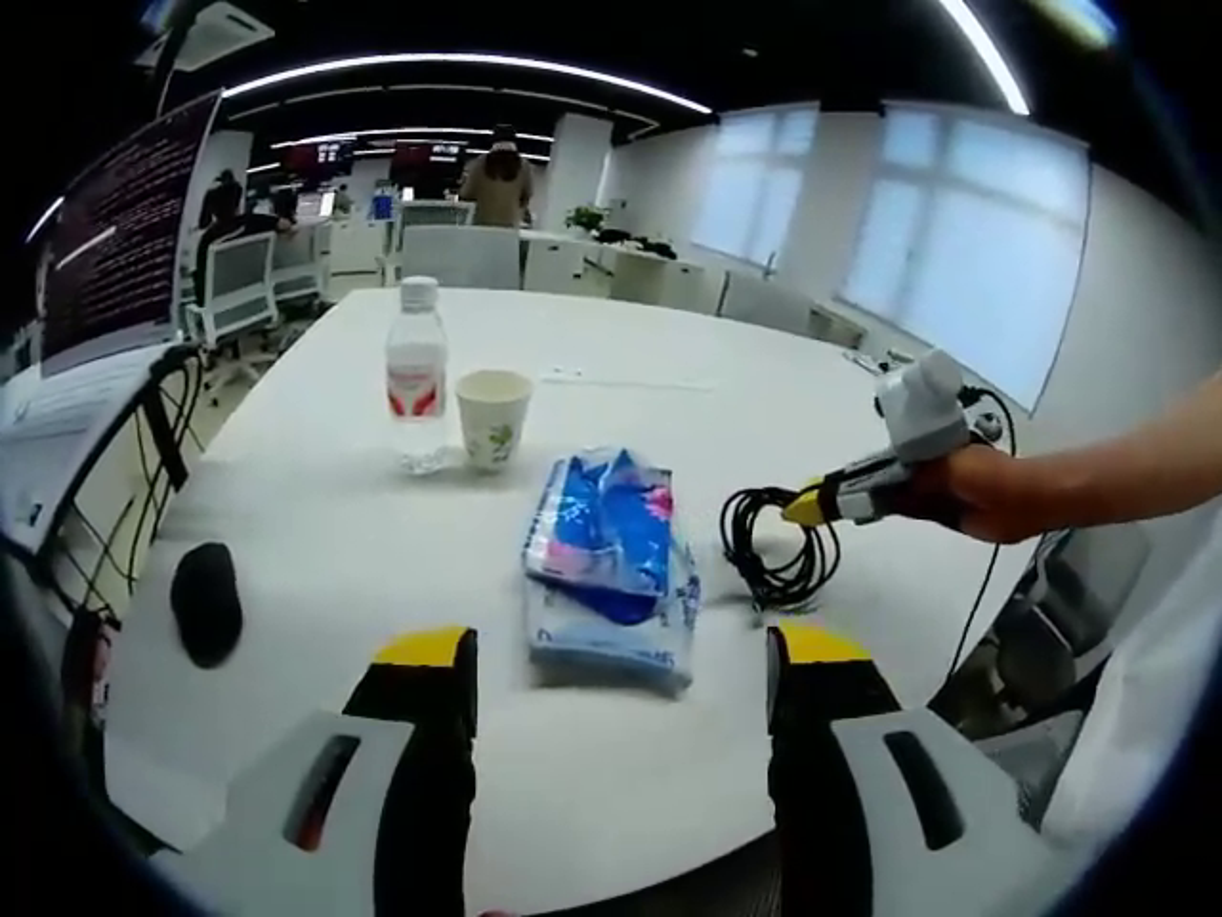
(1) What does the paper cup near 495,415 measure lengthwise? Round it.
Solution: 4 inches.
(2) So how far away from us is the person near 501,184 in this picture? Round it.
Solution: 82 inches.
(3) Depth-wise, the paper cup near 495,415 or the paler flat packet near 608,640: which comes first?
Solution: The paler flat packet.
